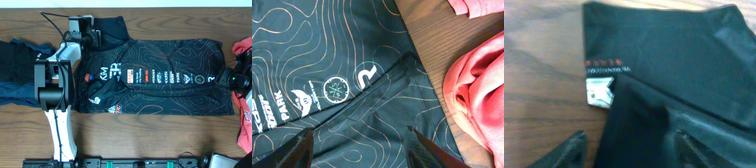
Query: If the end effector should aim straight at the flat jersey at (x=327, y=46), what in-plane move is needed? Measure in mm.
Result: 47mm to the left / 26mm up
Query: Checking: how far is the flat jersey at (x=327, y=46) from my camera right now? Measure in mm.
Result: 229mm
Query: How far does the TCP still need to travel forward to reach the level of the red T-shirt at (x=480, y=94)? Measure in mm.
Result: 73mm
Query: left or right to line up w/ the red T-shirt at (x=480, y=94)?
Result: right
